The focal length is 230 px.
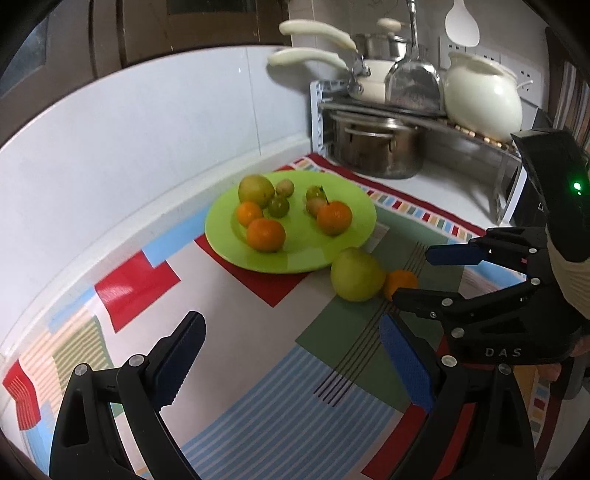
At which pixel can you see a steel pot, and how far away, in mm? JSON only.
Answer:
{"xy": [376, 148], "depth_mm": 340}

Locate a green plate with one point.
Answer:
(354, 211)

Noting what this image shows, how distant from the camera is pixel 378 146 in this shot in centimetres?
33.6

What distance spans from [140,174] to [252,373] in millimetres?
264

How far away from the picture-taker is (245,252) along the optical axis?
9.43 inches

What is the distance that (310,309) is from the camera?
0.202 metres

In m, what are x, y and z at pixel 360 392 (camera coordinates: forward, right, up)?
(0.142, 0.052, -0.108)

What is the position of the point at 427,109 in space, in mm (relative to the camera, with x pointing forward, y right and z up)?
(259, 213, 222)

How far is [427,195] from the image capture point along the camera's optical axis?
335 millimetres

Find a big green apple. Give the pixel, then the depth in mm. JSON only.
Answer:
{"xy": [356, 274], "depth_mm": 178}

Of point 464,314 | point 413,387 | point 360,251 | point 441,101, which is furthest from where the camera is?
point 441,101

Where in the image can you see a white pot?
(483, 100)

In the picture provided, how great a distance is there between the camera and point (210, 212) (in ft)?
0.964

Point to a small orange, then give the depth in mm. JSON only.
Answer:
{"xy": [401, 281], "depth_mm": 183}

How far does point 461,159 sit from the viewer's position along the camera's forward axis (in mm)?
400

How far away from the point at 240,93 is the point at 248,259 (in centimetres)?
25.9

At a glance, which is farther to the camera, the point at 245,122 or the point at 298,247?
the point at 245,122

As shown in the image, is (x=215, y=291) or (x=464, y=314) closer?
(x=464, y=314)

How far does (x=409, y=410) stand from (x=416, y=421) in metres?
0.013

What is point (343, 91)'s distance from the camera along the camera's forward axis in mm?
392

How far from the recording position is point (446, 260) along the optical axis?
0.167m

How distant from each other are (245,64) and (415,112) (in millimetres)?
276
